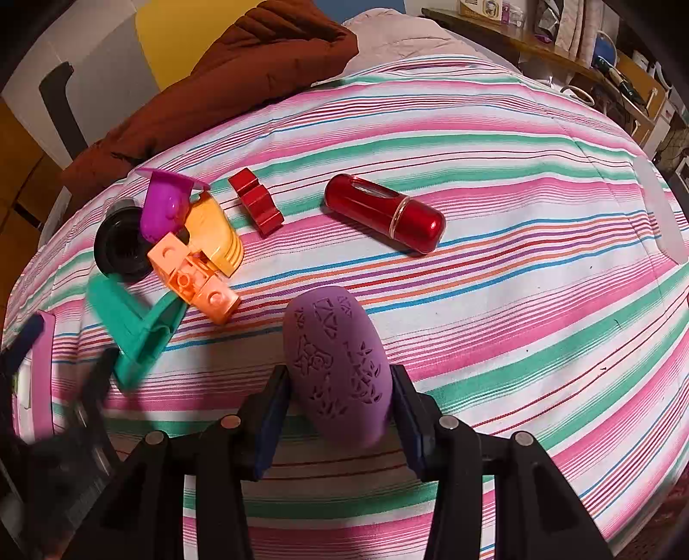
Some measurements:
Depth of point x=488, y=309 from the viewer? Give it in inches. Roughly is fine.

It's roughly 5 inches from the lens.

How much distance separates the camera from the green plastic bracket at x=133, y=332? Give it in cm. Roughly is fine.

Approximately 11 centimeters.

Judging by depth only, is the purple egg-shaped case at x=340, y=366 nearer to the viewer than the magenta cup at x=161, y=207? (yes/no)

Yes.

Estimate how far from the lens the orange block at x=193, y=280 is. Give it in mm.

Close to 128 millimeters.

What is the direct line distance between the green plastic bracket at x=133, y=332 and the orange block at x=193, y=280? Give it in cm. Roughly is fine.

They're about 5 centimeters apart.

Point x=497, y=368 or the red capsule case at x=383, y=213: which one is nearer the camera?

Point x=497, y=368 is closer to the camera.

